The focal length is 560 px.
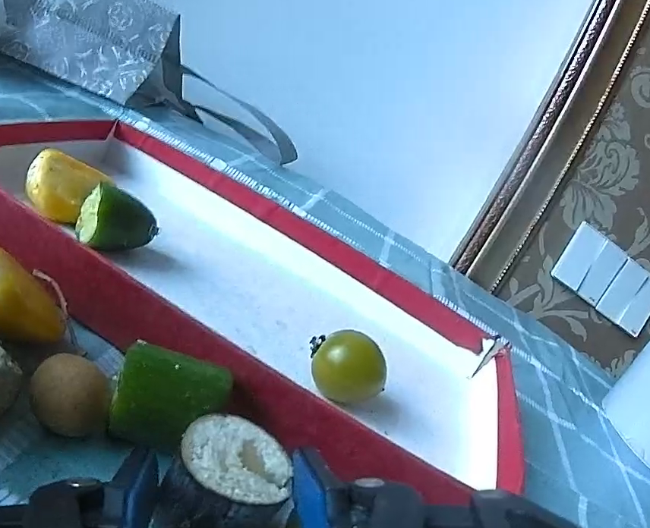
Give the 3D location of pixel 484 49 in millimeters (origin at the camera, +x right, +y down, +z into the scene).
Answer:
(235, -305, 748)

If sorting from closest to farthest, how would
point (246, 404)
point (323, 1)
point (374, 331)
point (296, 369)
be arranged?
point (246, 404) → point (296, 369) → point (374, 331) → point (323, 1)

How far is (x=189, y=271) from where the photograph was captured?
303mm

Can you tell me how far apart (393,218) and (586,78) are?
35.0 centimetres

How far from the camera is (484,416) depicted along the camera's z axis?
1.025 ft

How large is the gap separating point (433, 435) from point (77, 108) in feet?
1.42

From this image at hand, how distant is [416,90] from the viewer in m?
0.78

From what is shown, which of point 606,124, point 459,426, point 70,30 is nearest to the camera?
point 459,426

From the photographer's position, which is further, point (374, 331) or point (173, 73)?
point (173, 73)

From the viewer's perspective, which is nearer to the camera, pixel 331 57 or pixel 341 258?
pixel 341 258

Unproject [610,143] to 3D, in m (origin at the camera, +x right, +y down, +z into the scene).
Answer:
(0.401, -0.171, 0.704)

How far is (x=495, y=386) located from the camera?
33.1 centimetres

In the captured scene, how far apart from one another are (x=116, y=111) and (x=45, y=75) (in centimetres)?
10.8

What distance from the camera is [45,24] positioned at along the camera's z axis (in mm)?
528

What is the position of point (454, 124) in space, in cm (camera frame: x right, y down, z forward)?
(18.8, -20.0, 77.9)

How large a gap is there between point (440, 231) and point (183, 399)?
687mm

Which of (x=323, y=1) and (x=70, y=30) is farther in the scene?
(x=323, y=1)

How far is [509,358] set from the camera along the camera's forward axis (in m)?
0.35

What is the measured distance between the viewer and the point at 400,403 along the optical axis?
298 millimetres

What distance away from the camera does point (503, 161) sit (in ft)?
2.56

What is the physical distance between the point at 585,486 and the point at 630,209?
50.7cm

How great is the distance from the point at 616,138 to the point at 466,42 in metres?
0.25

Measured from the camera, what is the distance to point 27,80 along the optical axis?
1.654 feet
